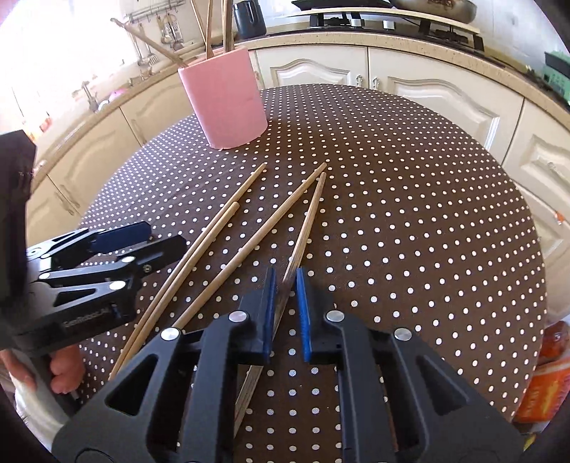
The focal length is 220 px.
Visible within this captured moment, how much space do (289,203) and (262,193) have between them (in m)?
0.030

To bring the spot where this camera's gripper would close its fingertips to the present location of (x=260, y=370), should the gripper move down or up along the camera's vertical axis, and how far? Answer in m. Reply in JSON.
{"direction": "down", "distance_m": 0.045}

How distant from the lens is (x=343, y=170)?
182 millimetres

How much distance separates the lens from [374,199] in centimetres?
15.6

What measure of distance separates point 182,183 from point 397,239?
8.17 inches

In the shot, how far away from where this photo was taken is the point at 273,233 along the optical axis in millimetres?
154

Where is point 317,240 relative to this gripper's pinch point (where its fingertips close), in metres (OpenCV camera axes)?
(0.020, -0.023, 0.015)

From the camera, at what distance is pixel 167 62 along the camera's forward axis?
2.909 feet

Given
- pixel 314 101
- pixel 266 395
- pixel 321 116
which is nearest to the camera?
pixel 266 395

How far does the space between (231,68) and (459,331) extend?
28.0cm

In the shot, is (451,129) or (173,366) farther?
(451,129)

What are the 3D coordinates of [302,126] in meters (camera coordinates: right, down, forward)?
(0.020, -0.108, 0.242)

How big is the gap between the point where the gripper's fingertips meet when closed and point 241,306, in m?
0.045

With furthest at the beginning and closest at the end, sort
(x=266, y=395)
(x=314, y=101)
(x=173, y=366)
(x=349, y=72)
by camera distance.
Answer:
(x=349, y=72) → (x=314, y=101) → (x=266, y=395) → (x=173, y=366)

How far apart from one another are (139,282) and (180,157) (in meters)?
0.207

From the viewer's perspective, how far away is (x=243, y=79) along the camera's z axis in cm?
19.2

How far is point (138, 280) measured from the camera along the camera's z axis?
0.311 ft

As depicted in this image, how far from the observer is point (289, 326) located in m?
0.112

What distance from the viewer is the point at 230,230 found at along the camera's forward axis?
6.40 inches

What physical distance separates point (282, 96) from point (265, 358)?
0.361 m

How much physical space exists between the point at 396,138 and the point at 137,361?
26.5 centimetres

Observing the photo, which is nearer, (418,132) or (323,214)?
(323,214)

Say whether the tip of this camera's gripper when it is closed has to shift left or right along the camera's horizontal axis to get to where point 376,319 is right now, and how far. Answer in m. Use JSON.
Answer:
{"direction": "right", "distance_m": 0.048}

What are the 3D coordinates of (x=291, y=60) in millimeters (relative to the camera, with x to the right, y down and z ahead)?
(18, -498, 561)

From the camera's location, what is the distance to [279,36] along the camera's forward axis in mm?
502

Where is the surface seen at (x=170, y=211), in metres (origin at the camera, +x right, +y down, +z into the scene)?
(-0.111, -0.008, 0.191)
